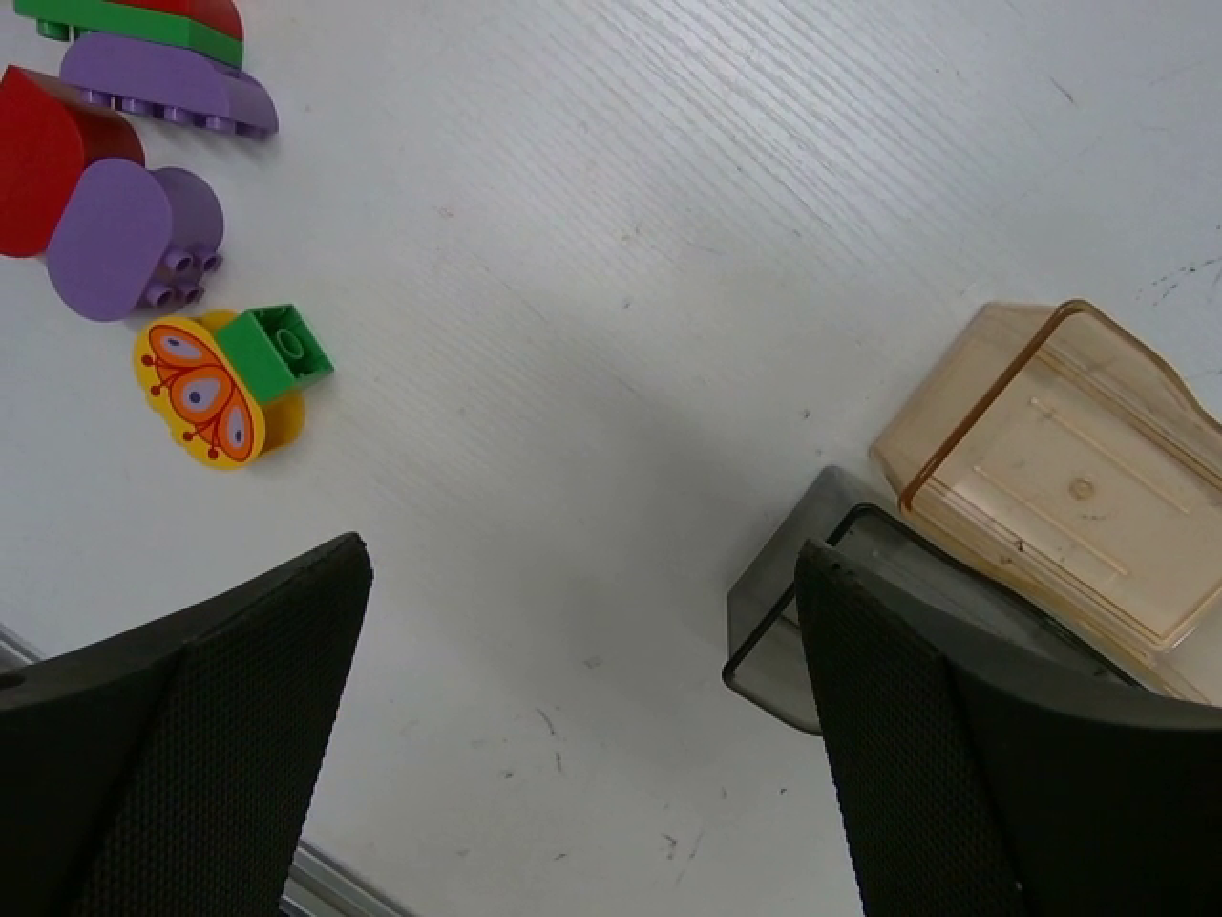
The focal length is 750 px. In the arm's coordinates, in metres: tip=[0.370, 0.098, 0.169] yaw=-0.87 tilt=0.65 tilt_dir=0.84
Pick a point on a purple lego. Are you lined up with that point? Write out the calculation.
Purple lego: pixel (138, 234)
Where the gripper would land if lowered vertically: (639, 415)
Error right in the image ≈ -0.183 m
Error up in the image ≈ 0.069 m
Image right, in the arm's axes = (cos(yaw), sin(yaw)) = (cos(-0.87), sin(-0.87)) = (0.645, -0.764)
Image up, in the arm's axes = (-sin(yaw), cos(yaw)) = (0.764, 0.645)
Move = error right * image right + error up * image up = -0.183 * (0.645, -0.764) + 0.069 * (0.764, 0.645) = (-0.065, 0.184) m
Goal = tip + move = (0.370, 0.098) + (-0.065, 0.184) = (0.305, 0.282) m
Distance to move = sqrt((-0.065)^2 + 0.184^2) = 0.195 m
Lined up (within 0.02 m)? 0.195 >= 0.02, so no
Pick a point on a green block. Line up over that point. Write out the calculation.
Green block: pixel (270, 344)
Where the gripper would land if lowered vertically: (639, 415)
Error right in the image ≈ -0.136 m
Error up in the image ≈ 0.030 m
Image right, in the arm's axes = (cos(yaw), sin(yaw)) = (cos(-0.87), sin(-0.87)) = (0.645, -0.764)
Image up, in the arm's axes = (-sin(yaw), cos(yaw)) = (0.764, 0.645)
Move = error right * image right + error up * image up = -0.136 * (0.645, -0.764) + 0.030 * (0.764, 0.645) = (-0.065, 0.123) m
Goal = tip + move = (0.370, 0.098) + (-0.065, 0.123) = (0.305, 0.221) m
Distance to move = sqrt((-0.065)^2 + 0.123^2) = 0.139 m
Already lined up (within 0.02 m)? 0.139 >= 0.02, so no
